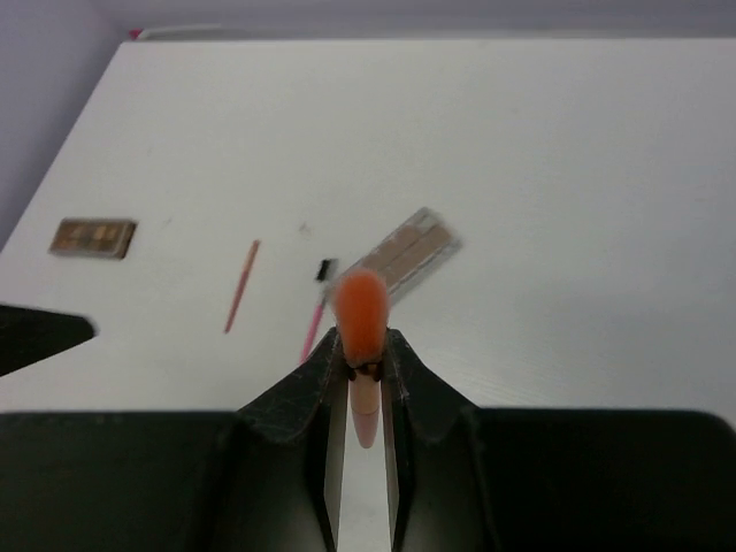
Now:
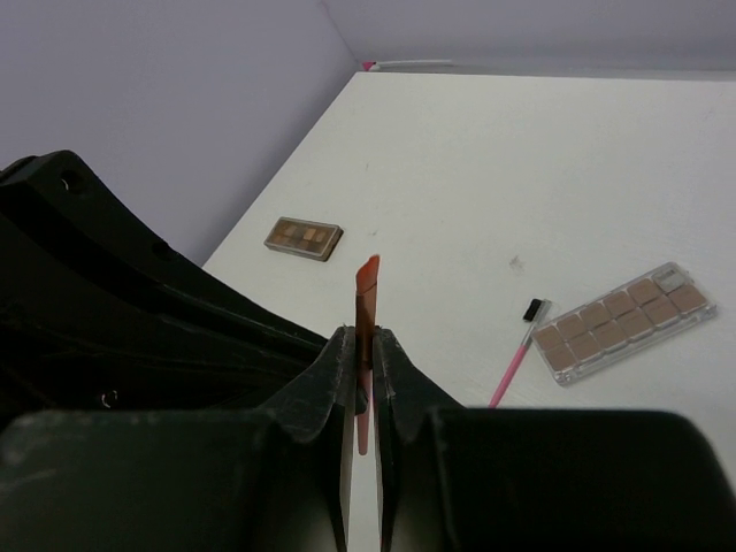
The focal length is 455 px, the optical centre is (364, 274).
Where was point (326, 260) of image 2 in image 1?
[122, 257]
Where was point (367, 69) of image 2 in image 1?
[134, 38]
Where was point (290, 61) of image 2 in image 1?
[31, 34]
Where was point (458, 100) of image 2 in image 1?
[232, 70]
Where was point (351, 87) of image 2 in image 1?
[119, 61]
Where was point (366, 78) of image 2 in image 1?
[134, 49]
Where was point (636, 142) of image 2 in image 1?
[390, 100]
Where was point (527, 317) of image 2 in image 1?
[319, 278]
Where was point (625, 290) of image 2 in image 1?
[392, 238]
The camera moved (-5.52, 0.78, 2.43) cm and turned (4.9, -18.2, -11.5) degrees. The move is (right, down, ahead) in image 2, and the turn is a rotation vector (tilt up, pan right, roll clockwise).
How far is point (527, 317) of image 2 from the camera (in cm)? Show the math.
Same point in image 1: (319, 278)
Lens distortion: small
Corrected for the turn = (319, 278) rotated by (-4.9, 18.2, 11.5) degrees = (461, 323)
Parallax in x = 461 − 527 = -66 px
Pixels from centre = 461 − 364 = 97 px
Depth = (focal length × move right − pixels from centre × move ahead) ÷ parallax = (455 × (-5.52) − 97 × 2.43) ÷ (-66) = (-2511.6 − 235.71) ÷ (-66) = -2747.31 ÷ (-66) = 41.6 cm
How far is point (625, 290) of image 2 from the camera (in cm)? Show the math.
Same point in image 1: (392, 238)
Lens distortion: small
Corrected for the turn = (392, 238) rotated by (-4.9, 18.2, 11.5) degrees = (547, 298)
Parallax in x = 547 − 625 = -78 px
Pixels from centre = 547 − 364 = 183 px
Depth = (focal length × move right − pixels from centre × move ahead) ÷ parallax = (455 × (-5.52) − 183 × 2.43) ÷ (-78) = (-2511.6 − 444.69) ÷ (-78) = -2956.29 ÷ (-78) = 37.9 cm
